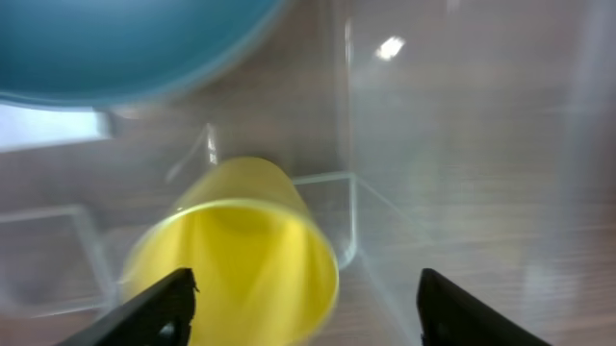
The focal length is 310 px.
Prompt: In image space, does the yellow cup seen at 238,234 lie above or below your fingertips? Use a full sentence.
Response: The yellow cup seen at 238,234 appears above the fingertips in the photo.

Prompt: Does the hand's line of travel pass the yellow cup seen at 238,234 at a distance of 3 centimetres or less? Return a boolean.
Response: False

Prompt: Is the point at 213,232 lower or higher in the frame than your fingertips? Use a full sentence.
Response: In the frame, the point at 213,232 appears higher than the fingertips.

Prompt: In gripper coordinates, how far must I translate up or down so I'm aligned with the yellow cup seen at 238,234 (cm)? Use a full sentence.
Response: In the end effector's frame, the vertical correction needed to align with the yellow cup seen at 238,234 is 4 centimetres down.

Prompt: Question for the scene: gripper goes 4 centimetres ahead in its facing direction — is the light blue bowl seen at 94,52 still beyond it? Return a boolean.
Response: True

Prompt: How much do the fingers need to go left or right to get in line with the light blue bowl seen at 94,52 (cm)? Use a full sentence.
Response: The lateral shift required before the jaws line up with the light blue bowl seen at 94,52 is 9 centimetres to the left.

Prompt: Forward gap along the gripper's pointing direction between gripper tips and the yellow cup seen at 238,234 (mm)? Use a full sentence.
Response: The along-axis distance from the fingertips to the yellow cup seen at 238,234 works out to 77 millimetres.

